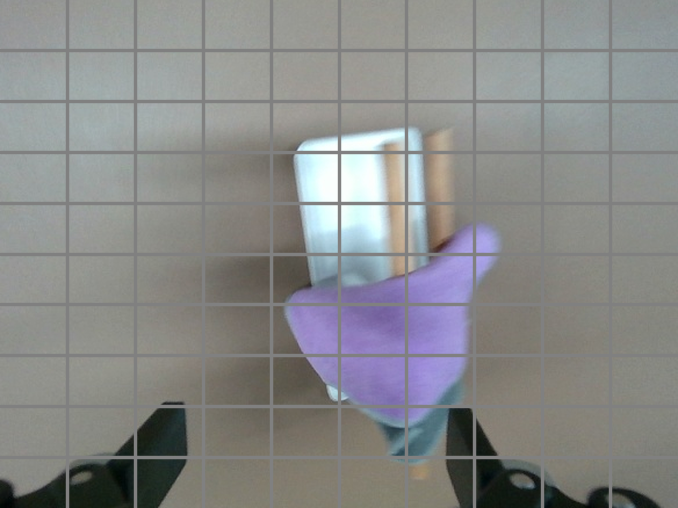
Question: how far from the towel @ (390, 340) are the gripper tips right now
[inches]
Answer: Roughly 5 inches

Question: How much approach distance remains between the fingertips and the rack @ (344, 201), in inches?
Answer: Roughly 9 inches

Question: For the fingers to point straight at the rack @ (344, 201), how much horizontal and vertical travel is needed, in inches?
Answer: Right by 0 inches, then up by 4 inches

